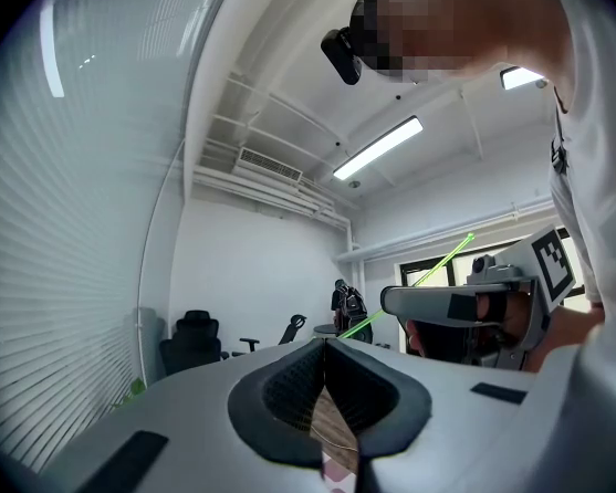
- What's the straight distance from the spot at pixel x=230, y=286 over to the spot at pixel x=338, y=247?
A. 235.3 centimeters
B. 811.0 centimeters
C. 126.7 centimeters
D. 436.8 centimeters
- A
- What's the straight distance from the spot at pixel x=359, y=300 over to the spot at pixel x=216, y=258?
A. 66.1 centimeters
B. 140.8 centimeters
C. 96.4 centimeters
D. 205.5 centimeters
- D
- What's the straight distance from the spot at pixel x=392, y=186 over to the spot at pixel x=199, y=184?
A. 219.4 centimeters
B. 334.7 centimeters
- B
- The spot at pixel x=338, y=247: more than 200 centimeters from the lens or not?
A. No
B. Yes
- B
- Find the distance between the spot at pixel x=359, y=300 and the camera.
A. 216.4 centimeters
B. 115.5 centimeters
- A
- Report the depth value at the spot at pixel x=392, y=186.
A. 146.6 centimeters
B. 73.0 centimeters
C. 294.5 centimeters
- C
